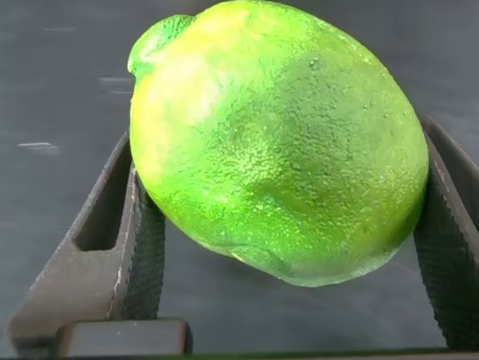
- the green fruit grip opening: 6.8 centimetres.
- sensor-to-green fruit distance: 7.3 centimetres.
